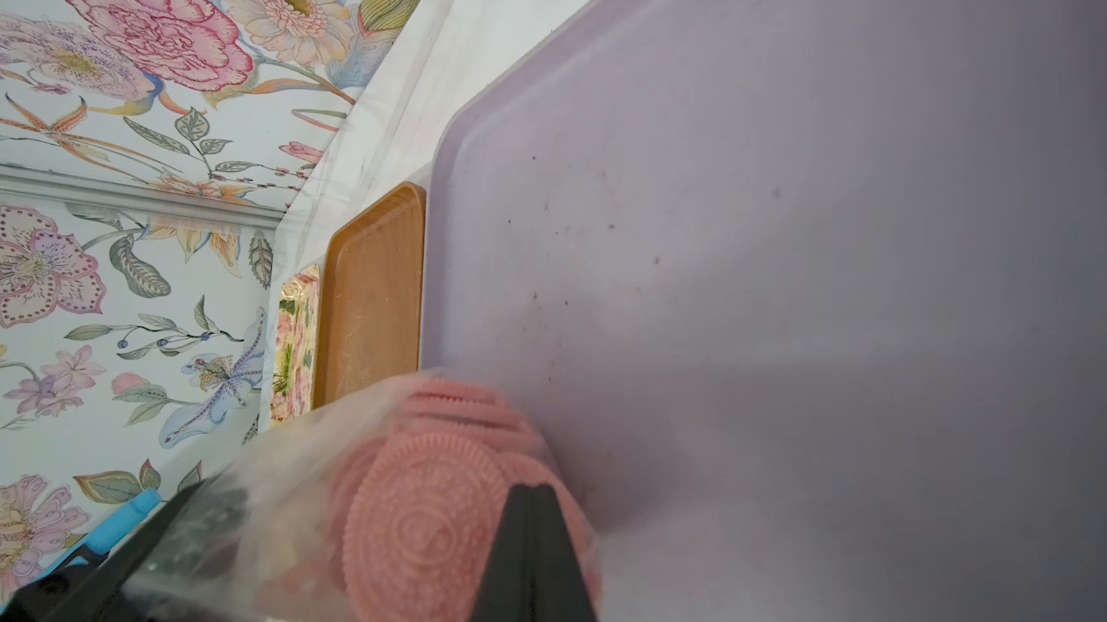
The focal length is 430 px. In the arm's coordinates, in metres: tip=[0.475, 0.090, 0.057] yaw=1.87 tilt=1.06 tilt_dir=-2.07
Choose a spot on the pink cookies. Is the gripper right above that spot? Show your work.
Pink cookies: pixel (423, 535)
Going straight down, the gripper lands at: (644, 489)
Error right in the picture ≈ -0.012 m
Error up in the picture ≈ -0.002 m
Picture right, in the arm's axes = (cos(yaw), sin(yaw)) = (cos(1.87), sin(1.87)) = (-0.295, 0.956)
Picture up, in the arm's axes = (-sin(yaw), cos(yaw)) = (-0.956, -0.295)
Move = error right × picture right + error up × picture up = -0.012 × (-0.295, 0.956) + (-0.002) × (-0.956, -0.295) = (0.005, -0.011) m
Target = tip + move = (0.475, 0.090) + (0.005, -0.011) = (0.480, 0.079) m
Length of the move = √(0.005² + (-0.011)²) = 0.012 m
Lined up (within 0.02 m)? 0.012 < 0.02, so yes
